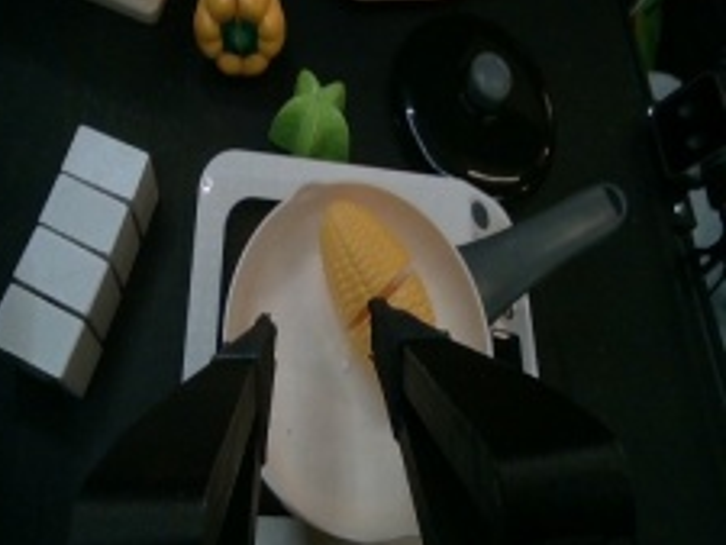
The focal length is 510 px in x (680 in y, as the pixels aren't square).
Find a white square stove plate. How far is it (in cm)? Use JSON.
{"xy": [246, 211], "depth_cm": 25.2}
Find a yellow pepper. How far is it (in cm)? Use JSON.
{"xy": [240, 11], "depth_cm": 27.9}
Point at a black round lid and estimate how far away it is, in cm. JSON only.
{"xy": [495, 98], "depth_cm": 30.4}
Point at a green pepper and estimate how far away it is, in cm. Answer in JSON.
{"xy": [304, 117], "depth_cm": 27.9}
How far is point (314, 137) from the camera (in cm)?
27.6
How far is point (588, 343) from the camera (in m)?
0.289
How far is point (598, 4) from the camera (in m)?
0.369
